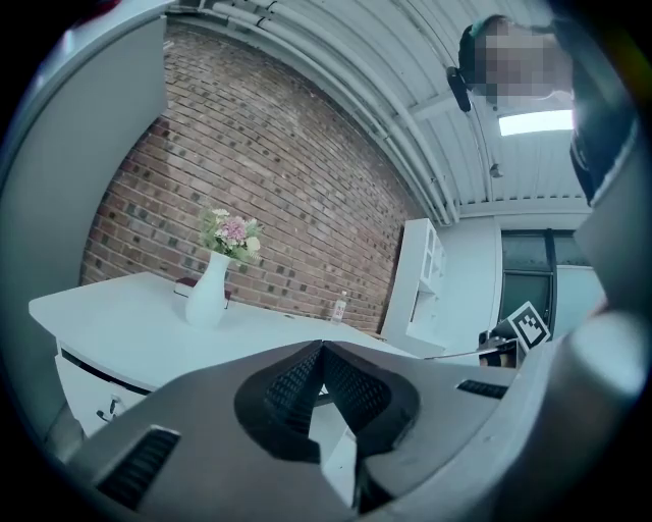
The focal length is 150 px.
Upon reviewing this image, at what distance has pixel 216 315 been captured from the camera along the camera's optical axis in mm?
351

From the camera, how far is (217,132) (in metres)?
0.593

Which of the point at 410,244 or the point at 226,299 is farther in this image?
the point at 410,244

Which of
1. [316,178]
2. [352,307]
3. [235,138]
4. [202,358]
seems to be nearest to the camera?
[202,358]

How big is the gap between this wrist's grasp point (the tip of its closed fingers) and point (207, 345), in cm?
36.4

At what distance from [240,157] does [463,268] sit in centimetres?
291.3

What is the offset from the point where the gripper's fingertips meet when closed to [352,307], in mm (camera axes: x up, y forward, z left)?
(-345, 1111, -207)

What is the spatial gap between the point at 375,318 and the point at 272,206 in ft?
4.340

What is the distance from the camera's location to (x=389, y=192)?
1532mm

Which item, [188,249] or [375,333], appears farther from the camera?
[375,333]

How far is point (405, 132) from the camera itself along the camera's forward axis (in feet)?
4.199

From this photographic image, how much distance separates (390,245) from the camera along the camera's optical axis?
153.5cm

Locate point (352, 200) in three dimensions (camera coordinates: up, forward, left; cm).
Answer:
(47.4, 119.2, -21.2)

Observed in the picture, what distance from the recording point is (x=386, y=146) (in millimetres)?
1453

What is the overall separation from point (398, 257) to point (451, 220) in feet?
5.130

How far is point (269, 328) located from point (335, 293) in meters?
0.632

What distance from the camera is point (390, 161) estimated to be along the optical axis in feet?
5.181

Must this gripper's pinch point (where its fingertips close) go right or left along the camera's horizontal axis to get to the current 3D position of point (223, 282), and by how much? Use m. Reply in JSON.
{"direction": "left", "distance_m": 0.292}

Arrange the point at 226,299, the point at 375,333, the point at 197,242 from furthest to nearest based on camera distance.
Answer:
the point at 375,333 > the point at 197,242 > the point at 226,299

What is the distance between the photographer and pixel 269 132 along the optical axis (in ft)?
2.514

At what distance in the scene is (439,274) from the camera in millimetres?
1788

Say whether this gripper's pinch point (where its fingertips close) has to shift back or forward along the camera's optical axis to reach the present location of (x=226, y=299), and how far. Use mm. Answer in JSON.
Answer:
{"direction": "forward", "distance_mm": 435}

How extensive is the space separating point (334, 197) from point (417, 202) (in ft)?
5.321

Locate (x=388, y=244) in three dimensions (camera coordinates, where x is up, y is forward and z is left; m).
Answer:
(0.151, 1.514, -0.634)

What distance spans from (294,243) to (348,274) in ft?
1.654

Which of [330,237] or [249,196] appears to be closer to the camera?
[249,196]

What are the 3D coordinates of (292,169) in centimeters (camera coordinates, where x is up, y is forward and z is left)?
(56.1, 88.0, 21.3)
